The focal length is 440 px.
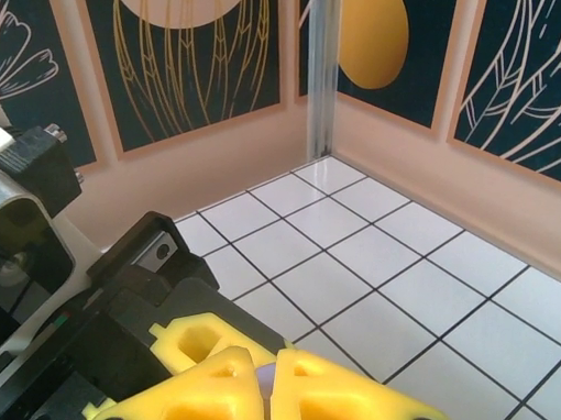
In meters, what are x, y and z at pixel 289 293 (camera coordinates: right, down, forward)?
(0.012, 0.110, 0.576)

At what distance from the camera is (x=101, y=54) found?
23.18 inches

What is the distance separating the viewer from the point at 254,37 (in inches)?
28.58

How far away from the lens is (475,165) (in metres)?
0.665

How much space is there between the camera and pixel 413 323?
532 mm

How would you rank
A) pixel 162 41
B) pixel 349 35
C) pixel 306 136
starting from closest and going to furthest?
pixel 162 41, pixel 349 35, pixel 306 136

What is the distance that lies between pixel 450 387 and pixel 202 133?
0.530m

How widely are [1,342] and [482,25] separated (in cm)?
64.4

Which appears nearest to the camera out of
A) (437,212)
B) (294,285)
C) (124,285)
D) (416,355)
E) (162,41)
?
(124,285)

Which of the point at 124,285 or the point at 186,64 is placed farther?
the point at 186,64

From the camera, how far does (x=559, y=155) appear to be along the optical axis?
56.5 cm

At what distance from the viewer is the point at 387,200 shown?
2.441ft

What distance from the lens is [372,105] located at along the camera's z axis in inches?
31.00

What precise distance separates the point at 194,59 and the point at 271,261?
0.337 metres

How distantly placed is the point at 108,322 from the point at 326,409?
87 millimetres

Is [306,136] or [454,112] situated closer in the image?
[454,112]

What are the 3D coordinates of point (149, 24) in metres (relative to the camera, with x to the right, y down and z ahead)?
(-0.188, -0.265, 0.610)

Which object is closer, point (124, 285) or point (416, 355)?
point (124, 285)

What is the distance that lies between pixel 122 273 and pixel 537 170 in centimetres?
60.7

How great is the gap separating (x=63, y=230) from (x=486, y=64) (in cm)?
61.5

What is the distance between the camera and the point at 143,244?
152 mm

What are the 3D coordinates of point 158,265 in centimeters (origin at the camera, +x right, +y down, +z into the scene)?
(-4.5, 2.1, 15.9)

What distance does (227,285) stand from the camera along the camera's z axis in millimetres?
589
